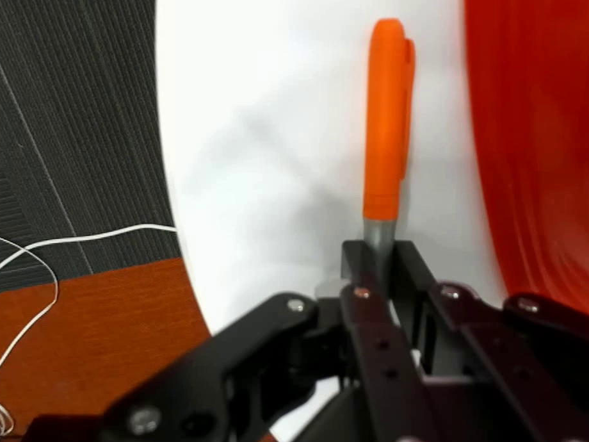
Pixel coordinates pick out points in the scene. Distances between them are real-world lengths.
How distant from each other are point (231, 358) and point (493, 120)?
12.6 centimetres

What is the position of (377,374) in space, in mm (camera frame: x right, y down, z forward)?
(16, 29, 88)

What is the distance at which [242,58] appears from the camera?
0.16 m

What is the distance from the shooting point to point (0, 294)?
106.5 centimetres

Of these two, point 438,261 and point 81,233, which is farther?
point 81,233

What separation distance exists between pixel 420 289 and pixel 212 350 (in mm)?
64

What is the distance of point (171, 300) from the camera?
1080 mm

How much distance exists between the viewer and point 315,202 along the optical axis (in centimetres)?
18.7

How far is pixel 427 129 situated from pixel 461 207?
36 mm

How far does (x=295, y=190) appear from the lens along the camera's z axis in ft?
0.61

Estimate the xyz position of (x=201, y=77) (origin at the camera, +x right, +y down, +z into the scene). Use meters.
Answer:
(-0.033, -0.051, 0.166)

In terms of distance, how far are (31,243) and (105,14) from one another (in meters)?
0.51

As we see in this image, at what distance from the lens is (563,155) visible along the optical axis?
17.1 cm

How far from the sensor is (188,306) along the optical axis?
1.09 metres

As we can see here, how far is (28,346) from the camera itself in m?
1.13

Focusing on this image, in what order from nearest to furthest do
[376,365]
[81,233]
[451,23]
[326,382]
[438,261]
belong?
1. [376,365]
2. [451,23]
3. [438,261]
4. [326,382]
5. [81,233]

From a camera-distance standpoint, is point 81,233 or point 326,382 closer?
point 326,382

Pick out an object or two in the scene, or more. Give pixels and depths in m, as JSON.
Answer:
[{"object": "pen", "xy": [385, 123], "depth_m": 0.149}, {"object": "upturned red plate", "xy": [582, 149], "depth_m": 0.170}]
